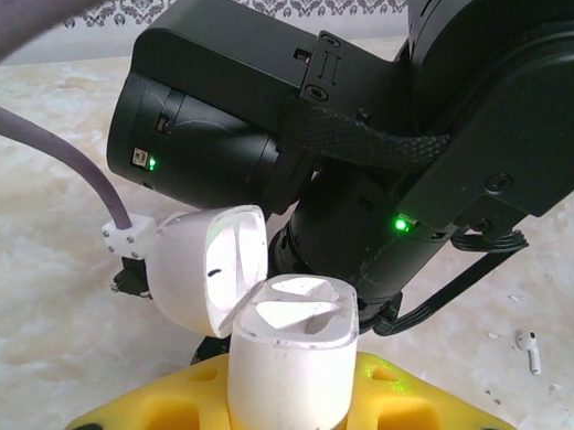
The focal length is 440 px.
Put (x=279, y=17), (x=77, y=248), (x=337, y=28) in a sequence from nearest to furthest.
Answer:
(x=77, y=248)
(x=279, y=17)
(x=337, y=28)

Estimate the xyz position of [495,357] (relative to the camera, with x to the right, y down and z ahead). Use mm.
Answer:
(161, 111, 332)

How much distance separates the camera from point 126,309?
31.8cm

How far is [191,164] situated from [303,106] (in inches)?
1.66

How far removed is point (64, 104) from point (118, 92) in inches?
2.43

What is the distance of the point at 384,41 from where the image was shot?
0.73 meters

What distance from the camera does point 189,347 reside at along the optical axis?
304 mm

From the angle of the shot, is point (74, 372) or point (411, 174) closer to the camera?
point (411, 174)

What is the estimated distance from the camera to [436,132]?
0.11 metres

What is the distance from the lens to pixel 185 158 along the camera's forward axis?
140mm

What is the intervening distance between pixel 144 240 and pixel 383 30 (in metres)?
0.67

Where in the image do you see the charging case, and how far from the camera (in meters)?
(284, 417), 0.062 meters

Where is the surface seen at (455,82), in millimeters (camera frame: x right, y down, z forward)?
(41, -33, 106)

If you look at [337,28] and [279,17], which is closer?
[279,17]

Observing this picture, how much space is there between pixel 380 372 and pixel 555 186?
0.07m

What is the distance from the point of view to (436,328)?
34.5cm

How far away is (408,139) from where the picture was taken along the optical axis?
11.4cm

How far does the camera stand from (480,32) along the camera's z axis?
9.7 cm
